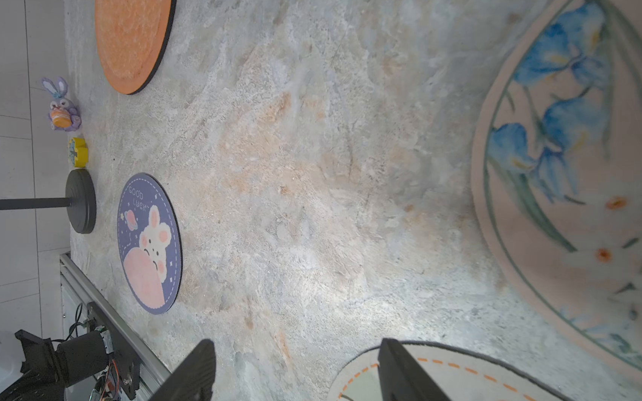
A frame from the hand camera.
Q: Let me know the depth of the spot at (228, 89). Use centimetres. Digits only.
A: 23.3
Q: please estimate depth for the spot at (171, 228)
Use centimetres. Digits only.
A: 29.9
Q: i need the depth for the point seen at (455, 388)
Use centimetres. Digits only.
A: 14.9
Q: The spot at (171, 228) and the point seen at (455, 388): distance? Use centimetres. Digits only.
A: 30.7
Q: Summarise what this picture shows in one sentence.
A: A wrist or gripper camera looks down at a mottled grey surface with several round coaster-like discs, including one with a bunny and one with blue flowers, with dark gripper fingers at the edge of the view.
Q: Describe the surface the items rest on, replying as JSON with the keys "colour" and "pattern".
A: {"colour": "grey with brownish patches", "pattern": "mottled, stone-like"}
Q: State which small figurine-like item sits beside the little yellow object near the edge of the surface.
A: A small purple bunny-like figurine is next to the yellow object.
